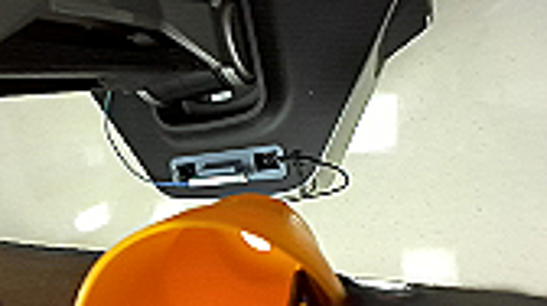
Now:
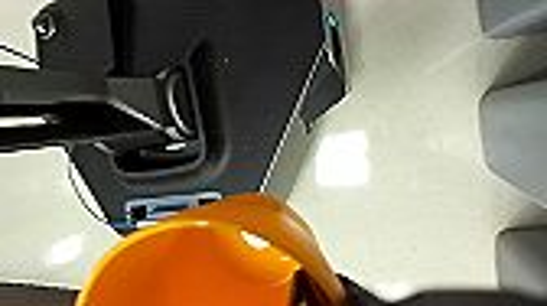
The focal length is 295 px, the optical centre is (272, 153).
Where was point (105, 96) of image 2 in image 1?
[159, 21]
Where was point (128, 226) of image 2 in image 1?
[176, 184]
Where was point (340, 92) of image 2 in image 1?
[421, 23]
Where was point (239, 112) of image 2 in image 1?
[303, 49]
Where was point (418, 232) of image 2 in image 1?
[485, 192]
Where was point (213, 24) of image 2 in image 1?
out of view
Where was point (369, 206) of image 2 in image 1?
[429, 164]
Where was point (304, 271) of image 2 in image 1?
on the gripper
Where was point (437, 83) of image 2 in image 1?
[527, 14]
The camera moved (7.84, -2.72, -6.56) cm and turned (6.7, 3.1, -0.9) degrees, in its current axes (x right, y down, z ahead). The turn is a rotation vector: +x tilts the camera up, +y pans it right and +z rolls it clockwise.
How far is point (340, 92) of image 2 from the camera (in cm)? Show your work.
In image 1: (421, 23)
Lens distortion: small
With the camera's turn undone = (421, 23) rotated by (-6.7, -3.1, 0.9) degrees = (397, 67)
Parallax in x = 397 − 340 = 57 px
Pixels from centre = 397 − 272 = 125 px
Depth = (focal length × move right − pixels from centre × move ahead) / parallax = (295 × 7.84 − 125 × (-6.56)) / 57 = (2312.8 − (-820)) / 57 = 3132.8 / 57 = 55.0 cm
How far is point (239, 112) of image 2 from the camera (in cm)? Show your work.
In image 1: (303, 49)
Lens distortion: small
With the camera's turn undone = (303, 49) rotated by (-6.7, -3.1, 0.9) degrees = (287, 87)
Parallax in x = 287 − 239 = 48 px
Pixels from centre = 287 − 272 = 15 px
Depth = (focal length × move right − pixels from centre × move ahead) / parallax = (295 × 7.84 − 15 × (-6.56)) / 48 = (2312.8 − (-98.4)) / 48 = 2411.2 / 48 = 50.2 cm
